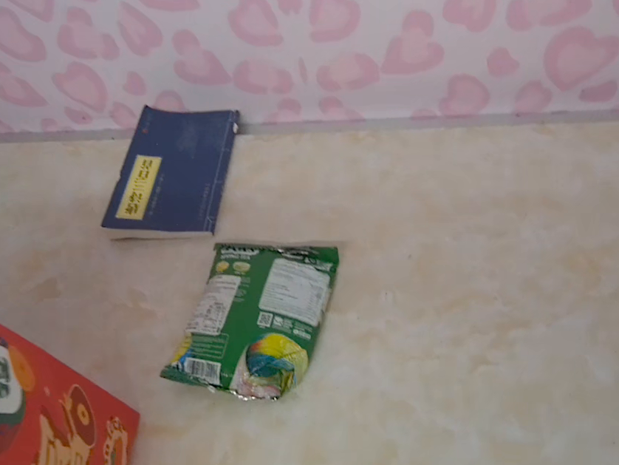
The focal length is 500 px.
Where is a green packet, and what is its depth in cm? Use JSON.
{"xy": [253, 327], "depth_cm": 44.5}
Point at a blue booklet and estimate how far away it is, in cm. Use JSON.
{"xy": [165, 201], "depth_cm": 57.9}
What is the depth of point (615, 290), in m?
0.444
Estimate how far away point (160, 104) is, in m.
0.671
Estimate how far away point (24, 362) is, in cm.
28.5
